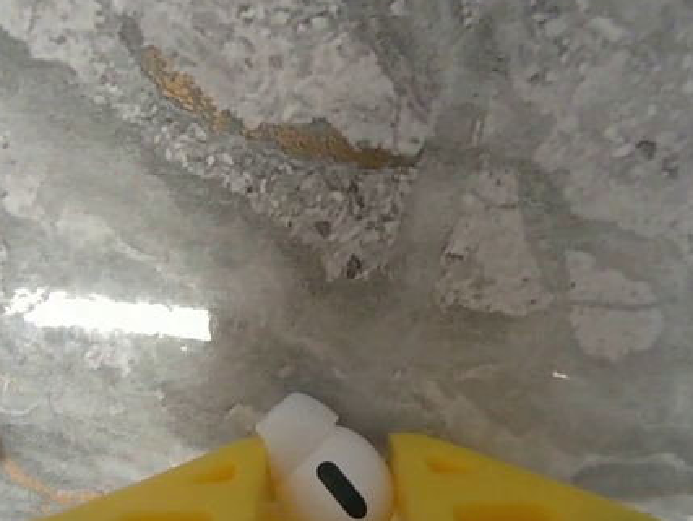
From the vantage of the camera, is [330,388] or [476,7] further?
[330,388]

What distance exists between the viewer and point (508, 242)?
0.269ft

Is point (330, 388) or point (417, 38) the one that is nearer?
point (417, 38)

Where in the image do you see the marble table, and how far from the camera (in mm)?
(486,80), 74 mm

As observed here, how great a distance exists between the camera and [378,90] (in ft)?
0.249

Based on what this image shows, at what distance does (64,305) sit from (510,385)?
2.60 inches

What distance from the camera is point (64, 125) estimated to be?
0.269ft

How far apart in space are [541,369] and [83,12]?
7.6 centimetres

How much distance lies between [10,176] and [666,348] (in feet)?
0.302

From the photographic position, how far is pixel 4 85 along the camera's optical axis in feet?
0.264

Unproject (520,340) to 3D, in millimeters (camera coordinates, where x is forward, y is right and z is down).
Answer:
(88, 24, 11)

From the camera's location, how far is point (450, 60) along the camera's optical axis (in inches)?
2.91

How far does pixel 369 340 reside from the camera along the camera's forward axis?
9.0 cm

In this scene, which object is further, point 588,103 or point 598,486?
point 598,486

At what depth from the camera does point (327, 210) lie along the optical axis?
0.083m

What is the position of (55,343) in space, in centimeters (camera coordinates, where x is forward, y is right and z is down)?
(9.6, -4.5, 1.3)

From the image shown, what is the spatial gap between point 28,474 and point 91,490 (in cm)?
1.1

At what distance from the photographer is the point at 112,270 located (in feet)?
0.295

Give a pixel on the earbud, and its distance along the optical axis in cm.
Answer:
(327,474), 8.6 cm
